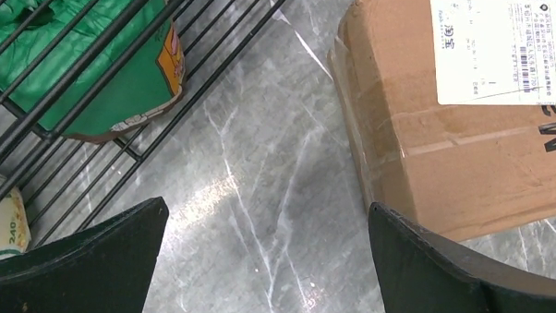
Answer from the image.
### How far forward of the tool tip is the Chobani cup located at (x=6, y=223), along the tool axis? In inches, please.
Still 2.0 in.

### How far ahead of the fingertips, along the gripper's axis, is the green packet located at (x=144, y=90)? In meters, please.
Something like 0.113 m.

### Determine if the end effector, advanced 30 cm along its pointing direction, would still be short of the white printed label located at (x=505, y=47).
No

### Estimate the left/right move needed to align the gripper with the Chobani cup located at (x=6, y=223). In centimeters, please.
My estimate is 19.5 cm left.

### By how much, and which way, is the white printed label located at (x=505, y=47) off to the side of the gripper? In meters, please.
0.149 m right, approximately.

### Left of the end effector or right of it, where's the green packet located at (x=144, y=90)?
Confirmed: left.

